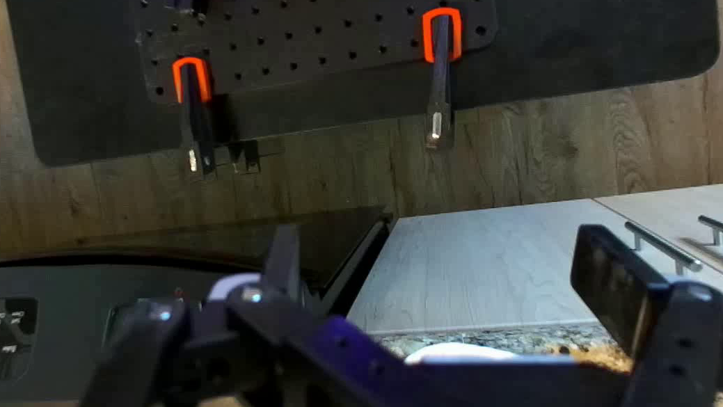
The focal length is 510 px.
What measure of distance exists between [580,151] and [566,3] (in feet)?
2.508

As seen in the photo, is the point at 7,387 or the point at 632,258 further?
the point at 7,387

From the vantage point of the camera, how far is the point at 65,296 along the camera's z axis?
1.537 feet

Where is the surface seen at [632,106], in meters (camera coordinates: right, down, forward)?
(0.573, -0.207, 1.103)

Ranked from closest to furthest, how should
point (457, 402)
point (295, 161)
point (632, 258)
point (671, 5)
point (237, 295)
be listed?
point (457, 402) < point (237, 295) < point (632, 258) < point (671, 5) < point (295, 161)

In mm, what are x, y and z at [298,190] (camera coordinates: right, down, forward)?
(-157, -33, 1251)

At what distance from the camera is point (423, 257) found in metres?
0.800

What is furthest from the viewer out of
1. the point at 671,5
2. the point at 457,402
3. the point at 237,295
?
the point at 671,5

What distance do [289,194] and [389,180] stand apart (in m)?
0.250

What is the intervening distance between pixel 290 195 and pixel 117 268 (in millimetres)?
784

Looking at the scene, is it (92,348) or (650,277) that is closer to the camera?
(650,277)

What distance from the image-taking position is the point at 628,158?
112.3 centimetres

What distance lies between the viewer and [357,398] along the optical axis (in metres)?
0.080

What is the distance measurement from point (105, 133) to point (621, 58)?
0.493 meters

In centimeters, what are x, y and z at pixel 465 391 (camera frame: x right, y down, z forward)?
(1.8, 3.2, 8.9)

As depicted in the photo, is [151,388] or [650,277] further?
[650,277]

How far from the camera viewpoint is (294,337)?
93 mm

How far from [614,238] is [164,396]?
12.4cm

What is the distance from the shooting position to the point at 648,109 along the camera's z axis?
1100 mm

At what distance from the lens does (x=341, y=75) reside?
0.463 metres

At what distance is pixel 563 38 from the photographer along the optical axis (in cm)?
43.6

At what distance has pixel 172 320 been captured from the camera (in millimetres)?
103

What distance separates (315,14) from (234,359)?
39.6 cm
